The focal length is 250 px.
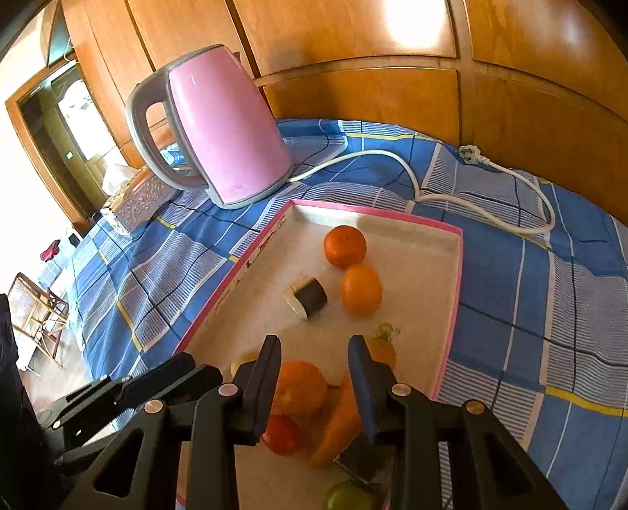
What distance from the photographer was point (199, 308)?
0.24 meters

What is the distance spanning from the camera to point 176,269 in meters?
0.30

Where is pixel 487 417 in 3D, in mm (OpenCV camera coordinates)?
(56, 50, 53)

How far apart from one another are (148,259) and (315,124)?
37.3 centimetres

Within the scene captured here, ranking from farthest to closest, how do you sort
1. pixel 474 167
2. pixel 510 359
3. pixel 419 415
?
1. pixel 474 167
2. pixel 510 359
3. pixel 419 415

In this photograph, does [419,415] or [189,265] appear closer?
[419,415]

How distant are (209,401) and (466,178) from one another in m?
0.36

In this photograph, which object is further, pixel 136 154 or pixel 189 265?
pixel 136 154

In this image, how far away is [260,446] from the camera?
138 millimetres

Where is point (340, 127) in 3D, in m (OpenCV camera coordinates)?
(0.046, -0.223, 0.398)

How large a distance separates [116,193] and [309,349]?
507mm

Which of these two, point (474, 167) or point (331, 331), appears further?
point (474, 167)

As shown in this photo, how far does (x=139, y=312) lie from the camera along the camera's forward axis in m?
0.26

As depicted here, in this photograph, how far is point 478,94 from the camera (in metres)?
0.25

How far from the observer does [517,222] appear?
0.691ft

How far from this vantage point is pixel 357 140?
15.64 inches

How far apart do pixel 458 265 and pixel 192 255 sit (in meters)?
0.31

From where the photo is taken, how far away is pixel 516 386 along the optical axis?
0.12 metres

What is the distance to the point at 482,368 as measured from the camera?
0.473 ft

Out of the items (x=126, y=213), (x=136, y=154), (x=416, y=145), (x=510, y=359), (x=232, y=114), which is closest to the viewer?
(x=510, y=359)

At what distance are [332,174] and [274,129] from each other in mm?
109

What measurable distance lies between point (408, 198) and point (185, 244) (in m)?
0.31

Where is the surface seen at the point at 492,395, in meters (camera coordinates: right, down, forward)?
(0.131, 0.099, 0.127)
